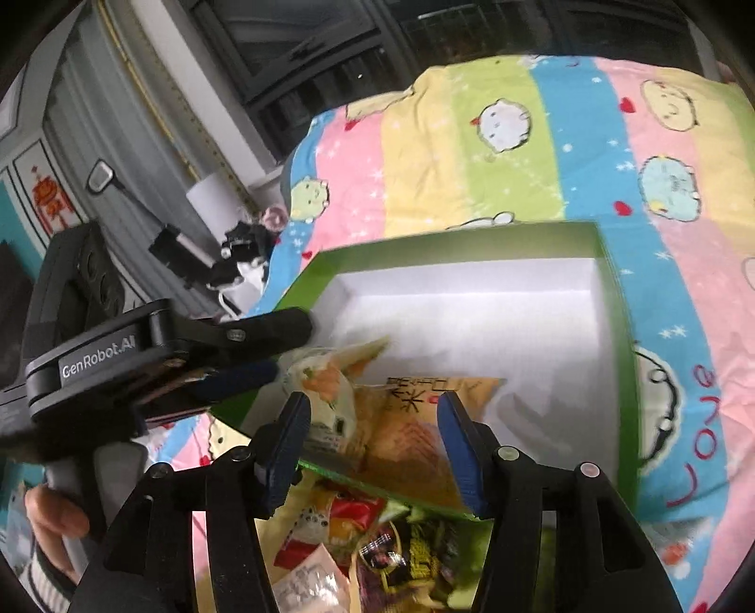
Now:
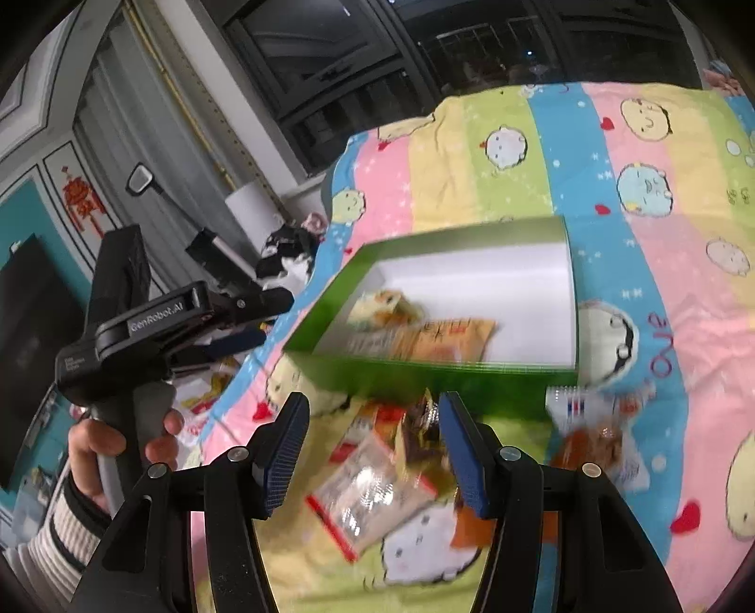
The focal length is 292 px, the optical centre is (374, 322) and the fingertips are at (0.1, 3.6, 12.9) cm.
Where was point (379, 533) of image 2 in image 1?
out of view
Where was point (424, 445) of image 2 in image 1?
[389, 589]
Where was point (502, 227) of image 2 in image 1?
[509, 231]
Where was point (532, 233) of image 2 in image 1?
[548, 242]
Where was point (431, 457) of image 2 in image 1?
[400, 599]
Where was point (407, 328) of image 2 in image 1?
[374, 389]
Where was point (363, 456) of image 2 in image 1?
[312, 575]
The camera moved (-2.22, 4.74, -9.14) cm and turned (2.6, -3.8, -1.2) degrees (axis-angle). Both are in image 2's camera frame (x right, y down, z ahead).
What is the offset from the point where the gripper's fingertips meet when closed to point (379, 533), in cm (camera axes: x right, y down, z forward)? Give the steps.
In image 1: out of view, so can't triangulate
Depth by eye: about 17.1 cm
Right of the camera: about 0.3 cm
Down from the camera: about 15.3 cm
From the fingertips = (right, down, depth) - fingertips = (0.3, 15.3, 17.1) - (0.1, 3.6, 12.9) = (0.2, 11.7, 4.2) cm
If I closed now, would that point be between the fingertips? no
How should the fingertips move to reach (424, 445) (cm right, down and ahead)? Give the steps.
In image 1: (389, 589)
Lens distortion: too large to triangulate
Depth by eye: about 17.8 cm
Right of the camera: about 3.3 cm
Down from the camera: about 8.1 cm
From the fingertips = (right, down, depth) - fingertips = (3.3, 8.1, 17.8) - (0.1, 3.6, 12.9) = (3.2, 4.5, 4.9) cm
If I closed now, would that point be between the fingertips? no
